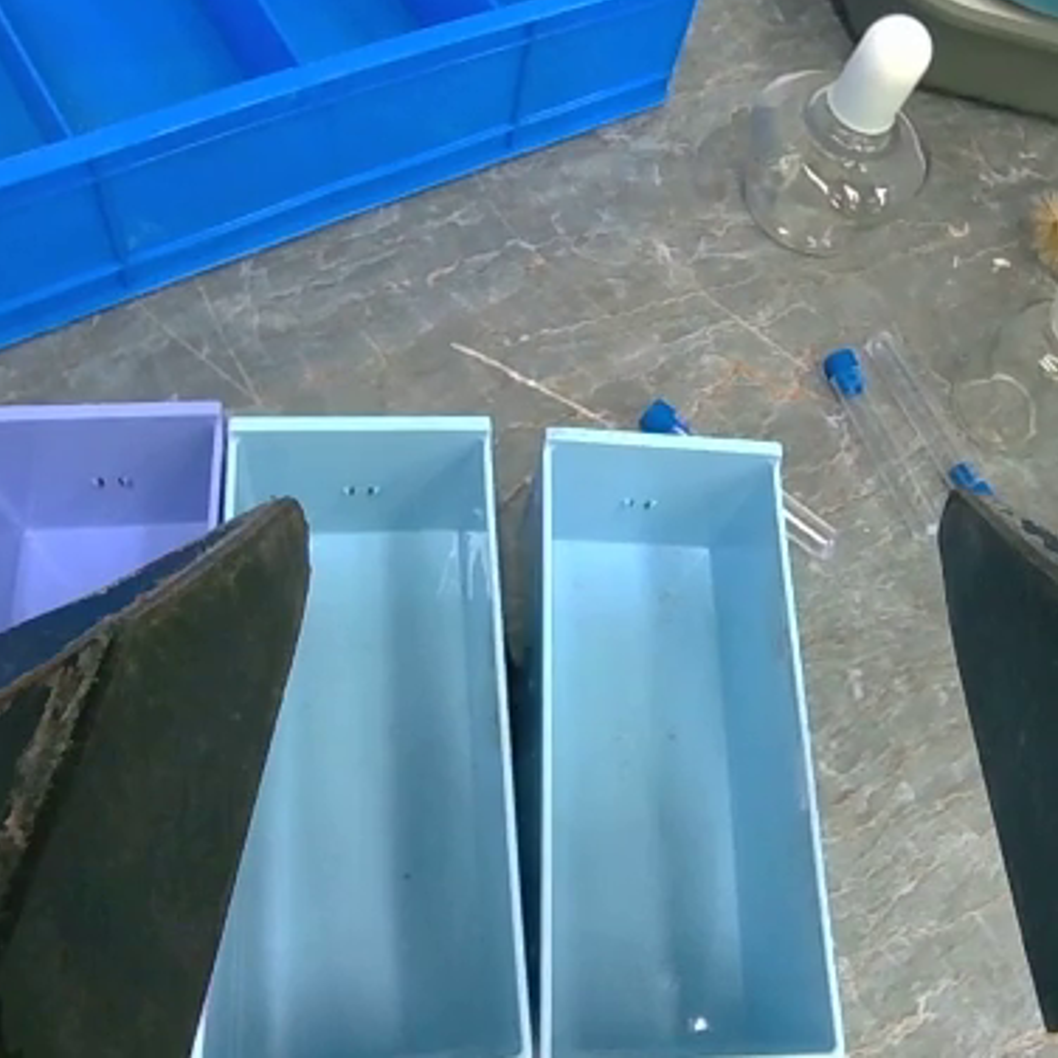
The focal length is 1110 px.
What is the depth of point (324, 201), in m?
0.42
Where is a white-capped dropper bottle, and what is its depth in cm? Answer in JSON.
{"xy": [834, 158], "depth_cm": 44.1}
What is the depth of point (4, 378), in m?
0.38
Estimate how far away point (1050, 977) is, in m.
0.11
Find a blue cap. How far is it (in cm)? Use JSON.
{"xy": [839, 367], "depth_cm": 44.7}
